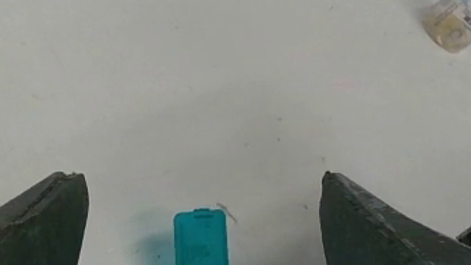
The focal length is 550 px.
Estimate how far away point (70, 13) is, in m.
0.337
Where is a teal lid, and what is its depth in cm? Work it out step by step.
Position in the image: (201, 229)
Opposite edges: (176, 254), (228, 251)
Apparent span = sqrt((228 - 176)^2 + (254 - 251)^2) = 52 px
Actual span ≈ 2.6 cm
Depth = focal length * actual span / apparent span = 550 * 2.6 / 52 = 27.5 cm
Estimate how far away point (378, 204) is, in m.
0.117
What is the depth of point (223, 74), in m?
0.367
